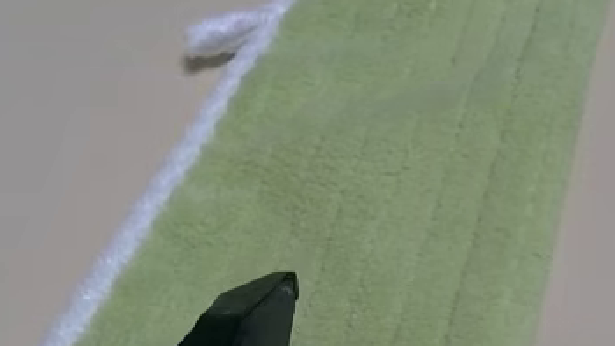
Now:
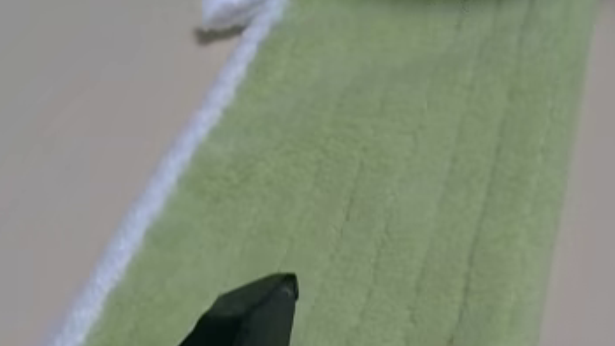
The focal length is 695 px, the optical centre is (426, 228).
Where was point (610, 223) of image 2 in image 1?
[602, 277]
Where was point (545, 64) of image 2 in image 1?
[541, 101]
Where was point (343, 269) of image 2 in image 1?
[314, 324]
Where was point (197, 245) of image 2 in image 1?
[164, 293]
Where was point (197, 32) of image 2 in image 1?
[184, 59]
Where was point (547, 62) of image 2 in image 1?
[543, 99]
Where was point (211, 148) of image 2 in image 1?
[186, 188]
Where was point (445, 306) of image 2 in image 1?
out of view
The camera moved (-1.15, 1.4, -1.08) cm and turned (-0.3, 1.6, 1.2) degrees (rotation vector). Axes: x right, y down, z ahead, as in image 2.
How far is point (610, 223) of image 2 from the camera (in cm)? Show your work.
Same point in image 1: (602, 277)
Lens distortion: small
Corrected for the turn = (602, 277) rotated by (0.3, -1.6, -1.2) degrees = (582, 270)
Shift in y = 270 − 223 = 47 px
Pixels from centre = 270 − 228 = 42 px
Depth = (focal length × move down − pixels from centre × move ahead) / shift = (695 × 1.4 − 42 × (-1.08)) / 47 = (973 − (-45.36)) / 47 = 1018.36 / 47 = 21.7 cm
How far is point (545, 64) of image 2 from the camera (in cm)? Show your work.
Same point in image 1: (541, 101)
Lens distortion: small
Corrected for the turn = (541, 101) rotated by (0.3, -1.6, -1.2) degrees = (519, 96)
Shift in y = 96 − 64 = 32 px
Pixels from centre = 96 − 228 = -132 px
Depth = (focal length × move down − pixels from centre × move ahead) / shift = (695 × 1.4 − (-132) × (-1.08)) / 32 = (973 − 142.56) / 32 = 830.44 / 32 = 26.0 cm
